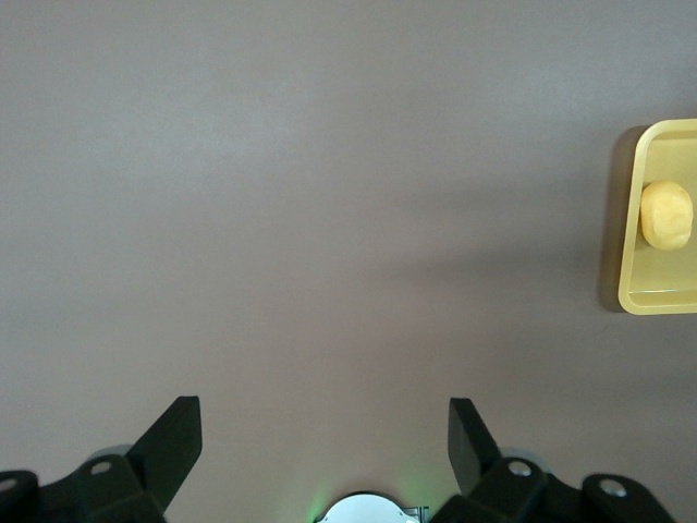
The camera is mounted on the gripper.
**Say the depth of the spot at pixel (445, 400). Measure in mm.**
644 mm from the camera.

**Quick one: depth of the spot at pixel (607, 298)? Measure in mm.**
I'd say 602 mm.

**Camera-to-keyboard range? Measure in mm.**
I don't see any keyboard in this image.

